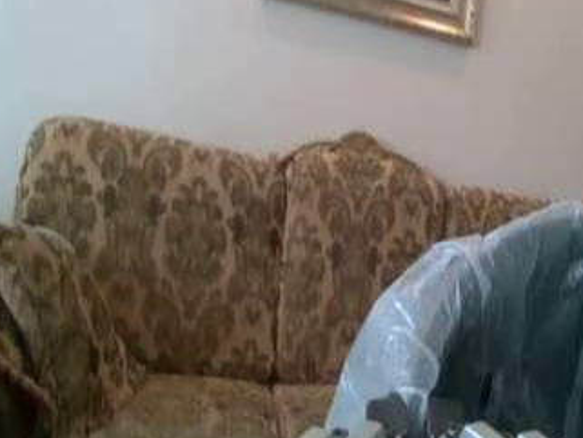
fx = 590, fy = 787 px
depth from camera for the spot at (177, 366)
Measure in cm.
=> 172.0 cm.
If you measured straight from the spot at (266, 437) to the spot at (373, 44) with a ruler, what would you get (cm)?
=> 117.6 cm.
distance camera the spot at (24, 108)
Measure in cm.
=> 199.8 cm.
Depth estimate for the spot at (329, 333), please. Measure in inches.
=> 70.6 in.
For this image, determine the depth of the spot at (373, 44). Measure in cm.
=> 212.5 cm.
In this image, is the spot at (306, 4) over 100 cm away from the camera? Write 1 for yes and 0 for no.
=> 1
